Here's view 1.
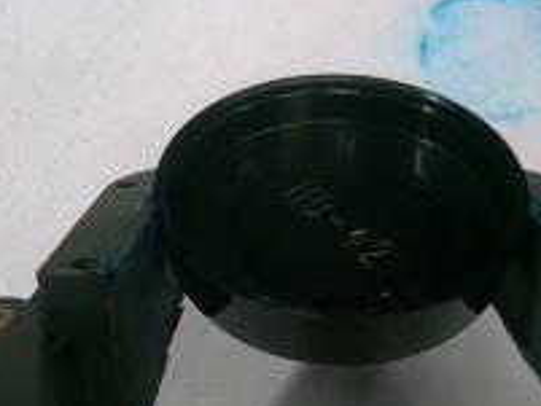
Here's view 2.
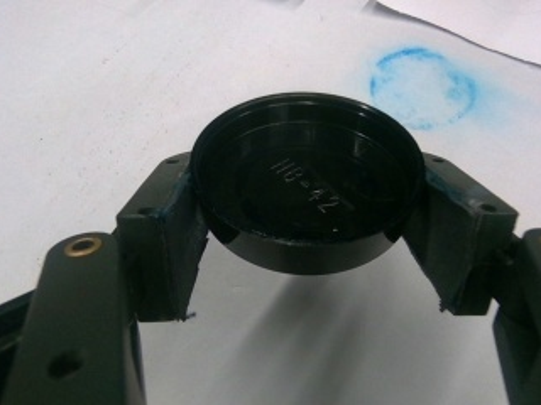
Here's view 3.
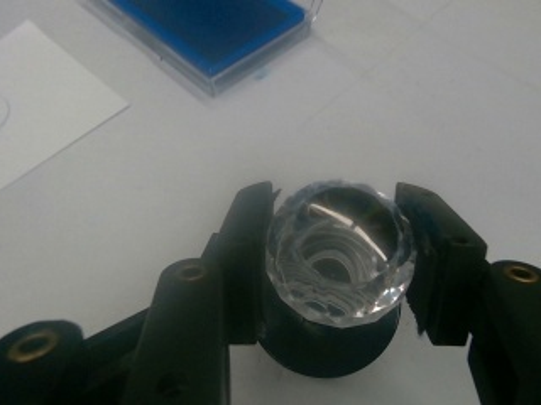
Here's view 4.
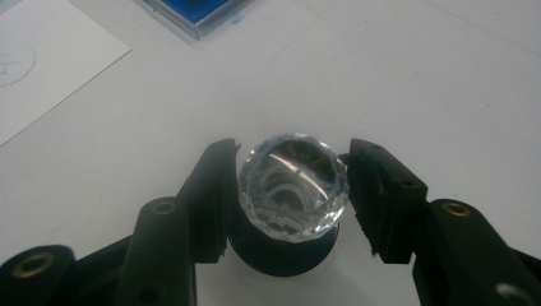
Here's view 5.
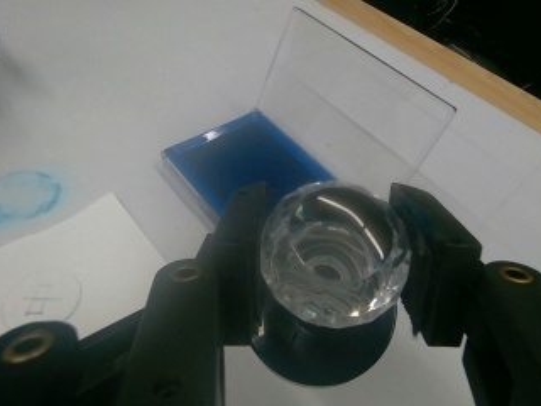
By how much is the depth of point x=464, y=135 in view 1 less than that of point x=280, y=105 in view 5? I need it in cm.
20.6

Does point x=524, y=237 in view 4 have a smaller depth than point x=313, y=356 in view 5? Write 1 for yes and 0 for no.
0

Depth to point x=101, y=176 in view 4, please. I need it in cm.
15.8

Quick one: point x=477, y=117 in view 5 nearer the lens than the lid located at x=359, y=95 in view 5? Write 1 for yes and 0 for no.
0

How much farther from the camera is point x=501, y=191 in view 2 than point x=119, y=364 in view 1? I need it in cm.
6.6

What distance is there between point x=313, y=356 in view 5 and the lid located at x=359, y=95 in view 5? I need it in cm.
19.7

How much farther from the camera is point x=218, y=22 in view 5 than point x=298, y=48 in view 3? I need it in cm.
17.3

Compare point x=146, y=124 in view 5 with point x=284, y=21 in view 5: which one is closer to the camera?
point x=146, y=124 in view 5

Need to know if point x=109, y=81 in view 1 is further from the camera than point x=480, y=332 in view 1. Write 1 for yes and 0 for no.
1

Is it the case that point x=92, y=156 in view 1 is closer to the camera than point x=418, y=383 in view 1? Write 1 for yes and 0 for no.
0

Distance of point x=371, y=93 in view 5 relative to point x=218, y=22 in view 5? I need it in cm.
25.5

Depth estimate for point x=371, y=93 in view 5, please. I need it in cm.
23.8

